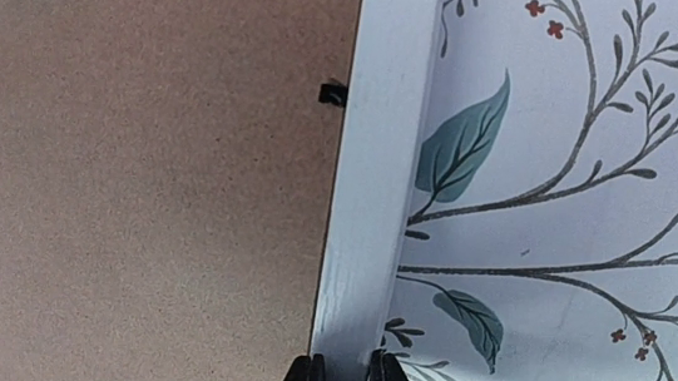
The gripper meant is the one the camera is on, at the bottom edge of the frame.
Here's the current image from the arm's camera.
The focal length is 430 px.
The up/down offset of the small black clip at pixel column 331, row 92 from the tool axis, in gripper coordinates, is 6 centimetres up.
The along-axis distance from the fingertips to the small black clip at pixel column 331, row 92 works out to 3 centimetres.
